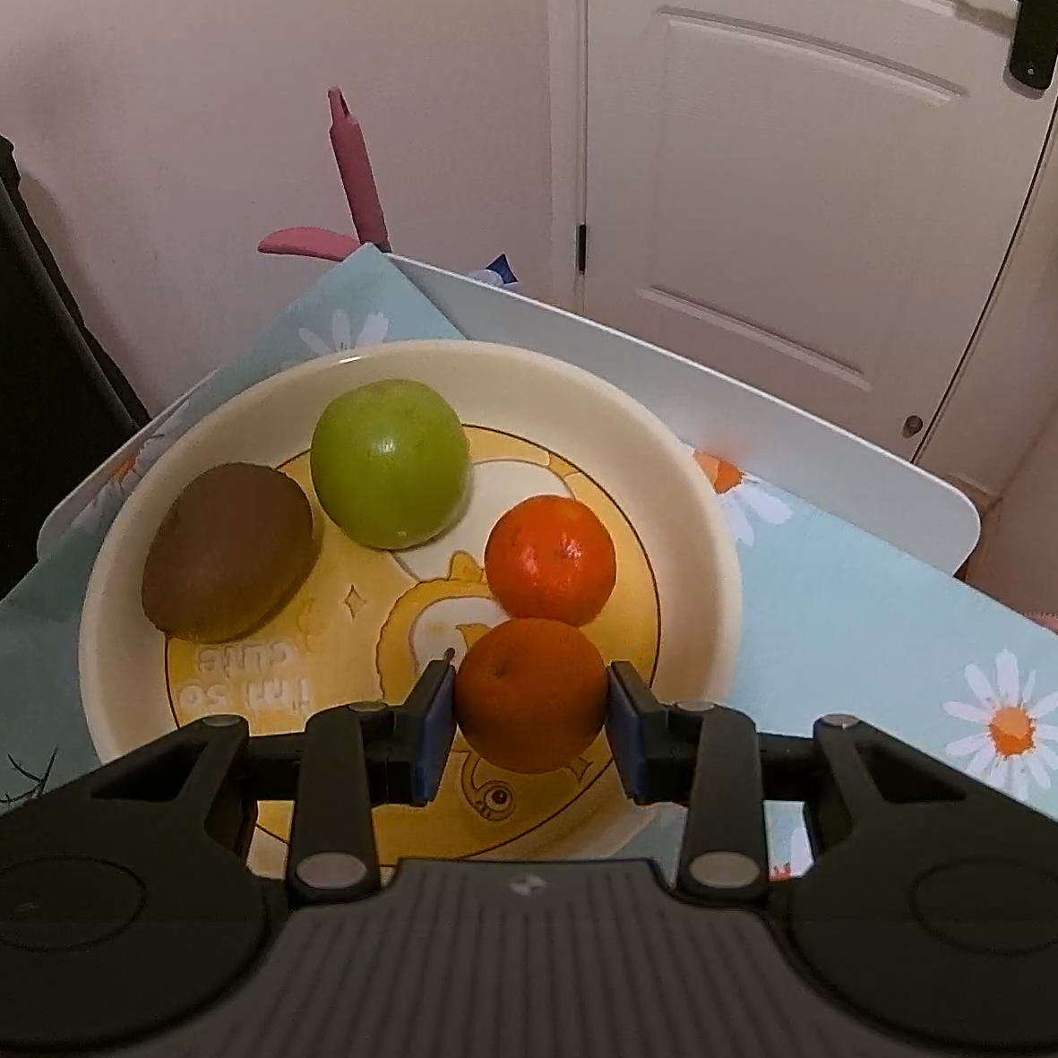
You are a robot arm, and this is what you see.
Input: Would the green apple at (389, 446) have to move leftward in the image to sit directly above or below the tangerine at (548, 552)?
Output: No.
Input: If the image were flipped left-to-right, on which side of the tangerine at (548, 552) would the green apple be, right or left?
Output: Right.
Input: Someone directly in front of the camera, looking back at it, wants to face the light blue daisy cloth at (852, 624). Should they turn left or right?
Output: Left.
